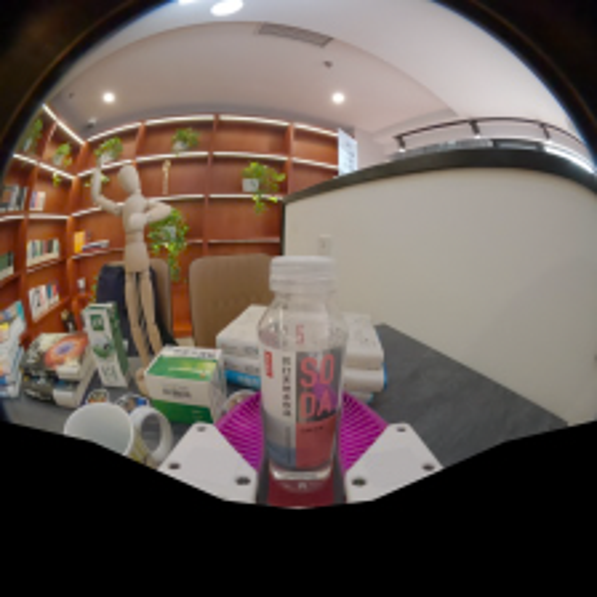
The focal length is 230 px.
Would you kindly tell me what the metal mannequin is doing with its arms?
The mannequin looks wooden, not metal; one arm is raised and the other is bent.
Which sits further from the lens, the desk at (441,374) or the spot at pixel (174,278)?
The spot at pixel (174,278)
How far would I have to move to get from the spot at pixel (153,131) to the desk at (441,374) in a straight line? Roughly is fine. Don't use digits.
Two hundred eighty-nine centimetres
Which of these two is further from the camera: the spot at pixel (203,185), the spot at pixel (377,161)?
The spot at pixel (377,161)
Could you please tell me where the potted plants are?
The potted plants are on the wooden shelves in the background.
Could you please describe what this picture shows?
A fisheye view shows a gripper at a cluttered dark table with a clear bottle, a mug, boxes and a wooden mannequin, in a room with wooden shelves holding books and plants.
